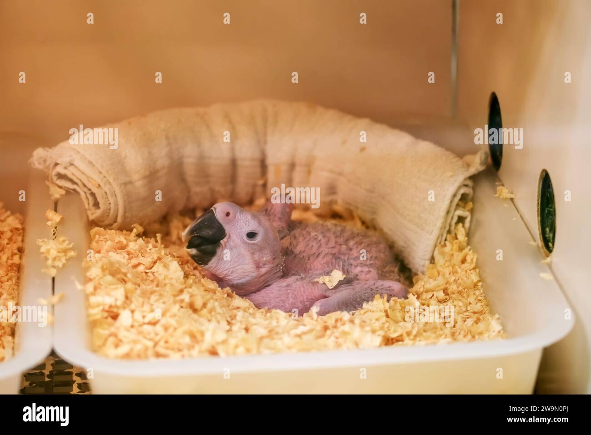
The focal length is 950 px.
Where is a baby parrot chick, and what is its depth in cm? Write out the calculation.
Position in the image: (291, 259)
Edge pixels: (182, 237), (406, 287)
Apparent span = √((406 - 182)² + (287 - 237)²) = 230 px
Physical span ≈ 14.5 cm
Depth = focal length × physical span / apparent span = 950 × 14.5 / 230 = 59.9 cm
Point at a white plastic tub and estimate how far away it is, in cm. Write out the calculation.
Position in the image: (345, 370)
Edge pixels: (58, 352), (572, 320)
Apparent span = √((572 - 58)² + (352 - 320)²) = 515 px
Physical span ≈ 26.8 cm
Depth = focal length × physical span / apparent span = 950 × 26.8 / 515 = 49.4 cm
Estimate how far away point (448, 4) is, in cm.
70.1
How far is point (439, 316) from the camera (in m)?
0.57
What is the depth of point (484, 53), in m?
0.67
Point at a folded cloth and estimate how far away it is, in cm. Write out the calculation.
Position in the image: (279, 157)
Edge pixels: (35, 153), (471, 181)
Apparent span = √((471 - 35)² + (181 - 153)²) = 437 px
Physical span ≈ 30.3 cm
Depth = focal length × physical span / apparent span = 950 × 30.3 / 437 = 65.9 cm
